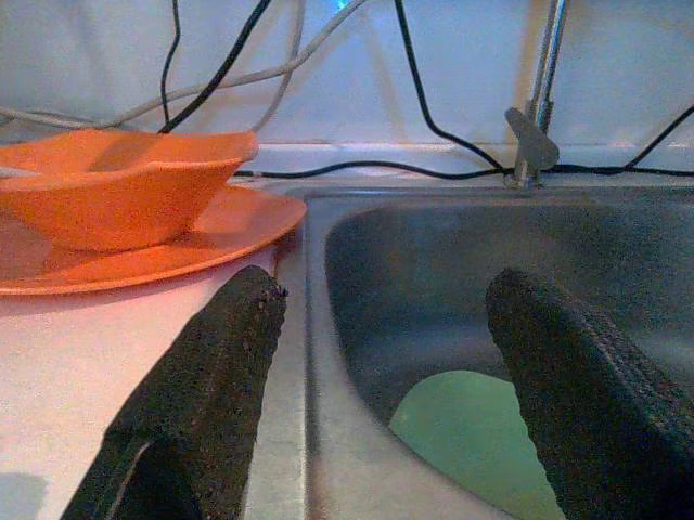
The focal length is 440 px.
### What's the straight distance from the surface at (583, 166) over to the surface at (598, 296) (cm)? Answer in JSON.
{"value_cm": 15.8}

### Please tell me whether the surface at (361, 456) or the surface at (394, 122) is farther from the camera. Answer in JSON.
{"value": "surface at (394, 122)"}

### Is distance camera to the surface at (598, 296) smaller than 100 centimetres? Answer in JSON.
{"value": true}

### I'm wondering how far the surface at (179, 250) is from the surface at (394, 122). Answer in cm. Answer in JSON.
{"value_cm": 30.0}

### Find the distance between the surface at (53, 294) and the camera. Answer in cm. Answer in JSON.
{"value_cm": 22.2}

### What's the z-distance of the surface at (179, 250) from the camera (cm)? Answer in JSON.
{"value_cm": 28.6}

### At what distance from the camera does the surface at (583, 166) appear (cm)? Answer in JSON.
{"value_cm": 52.4}

